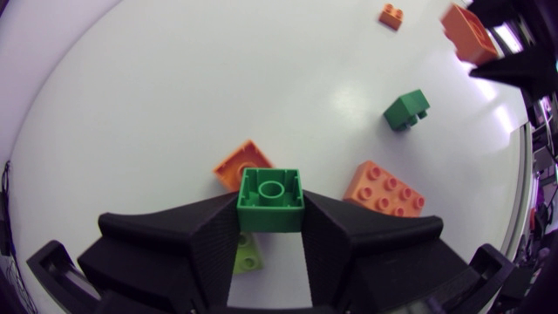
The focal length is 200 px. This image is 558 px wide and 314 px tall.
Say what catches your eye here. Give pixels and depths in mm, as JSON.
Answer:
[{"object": "dark green square brick", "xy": [271, 200], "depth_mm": 96}, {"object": "lime brick", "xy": [247, 254], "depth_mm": 110}, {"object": "small orange brick", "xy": [237, 164], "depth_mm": 126}]

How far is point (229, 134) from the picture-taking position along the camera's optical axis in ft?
0.516

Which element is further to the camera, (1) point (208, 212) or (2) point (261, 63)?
(2) point (261, 63)

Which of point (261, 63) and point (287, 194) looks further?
point (261, 63)

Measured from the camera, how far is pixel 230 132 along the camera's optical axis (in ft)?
0.518

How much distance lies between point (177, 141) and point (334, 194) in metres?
0.135

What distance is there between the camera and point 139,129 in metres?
0.162

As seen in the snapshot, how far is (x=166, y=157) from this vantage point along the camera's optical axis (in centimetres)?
15.3

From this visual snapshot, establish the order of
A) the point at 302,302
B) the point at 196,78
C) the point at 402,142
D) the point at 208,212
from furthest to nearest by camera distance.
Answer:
1. the point at 196,78
2. the point at 402,142
3. the point at 302,302
4. the point at 208,212

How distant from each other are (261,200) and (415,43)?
0.281 m

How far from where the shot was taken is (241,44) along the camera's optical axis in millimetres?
189

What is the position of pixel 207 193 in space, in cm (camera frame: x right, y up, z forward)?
(-4.8, -3.9, 14.3)

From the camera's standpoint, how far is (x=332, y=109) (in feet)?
0.531

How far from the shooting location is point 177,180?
14.6cm

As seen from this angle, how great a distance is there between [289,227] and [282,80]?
12.6cm

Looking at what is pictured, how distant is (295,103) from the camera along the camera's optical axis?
0.539 ft

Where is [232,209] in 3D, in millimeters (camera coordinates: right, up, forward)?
(-17, -30, 83)

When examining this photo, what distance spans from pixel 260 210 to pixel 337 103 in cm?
11.8
